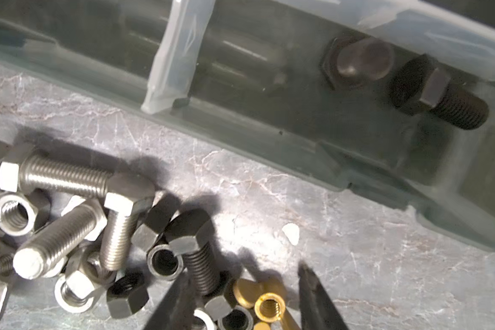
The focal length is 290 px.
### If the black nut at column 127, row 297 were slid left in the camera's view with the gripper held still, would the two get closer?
No

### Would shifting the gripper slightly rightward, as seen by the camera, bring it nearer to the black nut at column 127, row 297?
No

